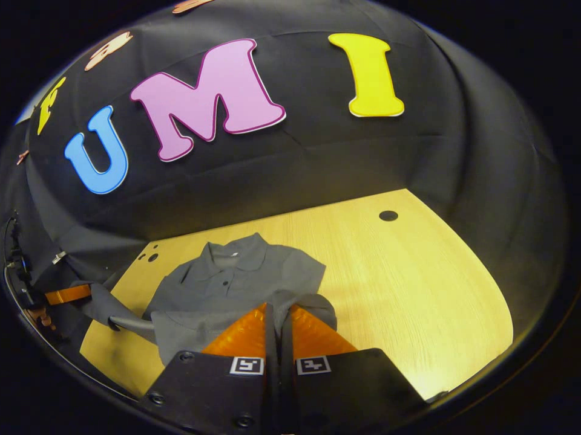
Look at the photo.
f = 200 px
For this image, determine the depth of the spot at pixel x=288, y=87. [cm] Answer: 33.9 cm
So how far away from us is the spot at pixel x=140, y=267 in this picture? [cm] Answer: 56.0 cm
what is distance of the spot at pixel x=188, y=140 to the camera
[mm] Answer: 401 mm
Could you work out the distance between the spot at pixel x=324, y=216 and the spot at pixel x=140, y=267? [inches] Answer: 27.9 in
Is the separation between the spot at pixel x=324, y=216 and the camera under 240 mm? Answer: No
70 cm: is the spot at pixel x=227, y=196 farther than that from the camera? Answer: No
